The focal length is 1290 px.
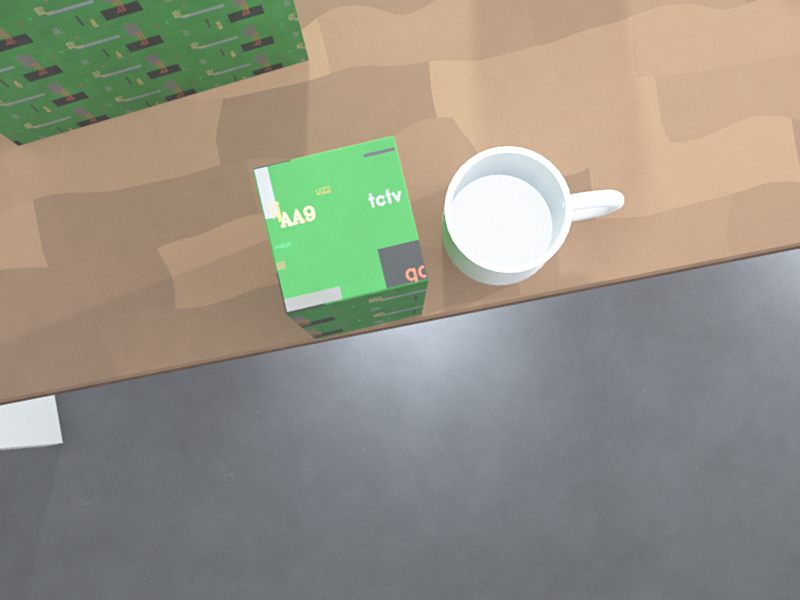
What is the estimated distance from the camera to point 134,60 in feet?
2.407

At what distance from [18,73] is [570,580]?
42.18 inches

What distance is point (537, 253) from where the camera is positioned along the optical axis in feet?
2.690

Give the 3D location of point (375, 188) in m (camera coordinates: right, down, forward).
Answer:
(-0.012, -0.053, 0.614)

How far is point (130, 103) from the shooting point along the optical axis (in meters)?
0.812

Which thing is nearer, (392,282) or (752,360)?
(392,282)

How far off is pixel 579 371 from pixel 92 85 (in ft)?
3.127

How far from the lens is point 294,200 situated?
2.013 feet

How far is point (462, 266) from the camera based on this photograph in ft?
2.621

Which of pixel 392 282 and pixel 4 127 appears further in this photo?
pixel 4 127

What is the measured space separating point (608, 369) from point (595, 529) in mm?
197

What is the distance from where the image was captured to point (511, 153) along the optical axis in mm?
756

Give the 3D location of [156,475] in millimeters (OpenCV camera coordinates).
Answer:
(-300, 216, 1582)

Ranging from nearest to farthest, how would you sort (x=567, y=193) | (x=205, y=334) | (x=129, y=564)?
(x=567, y=193)
(x=205, y=334)
(x=129, y=564)

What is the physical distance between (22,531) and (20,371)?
0.825m

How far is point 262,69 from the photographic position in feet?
2.704

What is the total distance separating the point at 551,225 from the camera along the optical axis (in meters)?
0.821
